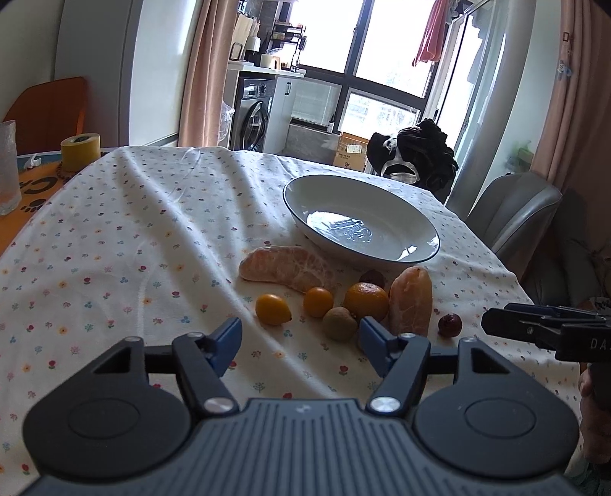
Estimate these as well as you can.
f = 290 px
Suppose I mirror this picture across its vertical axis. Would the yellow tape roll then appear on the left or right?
right
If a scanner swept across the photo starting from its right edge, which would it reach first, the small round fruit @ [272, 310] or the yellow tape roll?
the small round fruit
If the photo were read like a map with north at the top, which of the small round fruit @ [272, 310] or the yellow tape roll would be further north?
the yellow tape roll
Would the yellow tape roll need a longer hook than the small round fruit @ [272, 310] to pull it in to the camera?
yes
